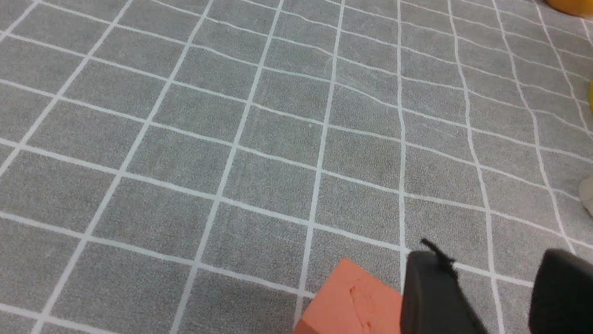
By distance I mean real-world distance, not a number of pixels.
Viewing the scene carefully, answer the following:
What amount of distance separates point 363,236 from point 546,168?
15.3 centimetres

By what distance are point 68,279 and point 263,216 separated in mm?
93

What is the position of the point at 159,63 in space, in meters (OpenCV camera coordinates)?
(-0.084, -0.063, 0.323)

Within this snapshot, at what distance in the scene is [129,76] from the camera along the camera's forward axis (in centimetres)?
30.8

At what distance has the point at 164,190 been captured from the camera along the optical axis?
25.9 cm

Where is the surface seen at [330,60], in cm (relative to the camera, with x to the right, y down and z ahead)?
(2.4, -7.5, 37.4)

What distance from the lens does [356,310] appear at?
0.664ft

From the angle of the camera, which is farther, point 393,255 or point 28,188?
point 393,255

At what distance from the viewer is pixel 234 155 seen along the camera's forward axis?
0.288 metres

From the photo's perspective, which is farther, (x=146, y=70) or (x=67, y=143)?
(x=146, y=70)

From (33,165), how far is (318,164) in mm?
145

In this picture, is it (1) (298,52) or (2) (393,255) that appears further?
(1) (298,52)

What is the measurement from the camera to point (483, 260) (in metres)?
0.282

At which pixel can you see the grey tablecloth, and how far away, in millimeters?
[199, 114], 302 millimeters

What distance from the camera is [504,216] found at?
1.014 feet

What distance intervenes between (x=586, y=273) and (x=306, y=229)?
0.554 feet

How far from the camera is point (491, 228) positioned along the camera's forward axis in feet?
0.982

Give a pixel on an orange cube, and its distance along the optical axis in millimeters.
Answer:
(351, 314), 200 millimeters

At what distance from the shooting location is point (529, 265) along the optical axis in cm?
28.8
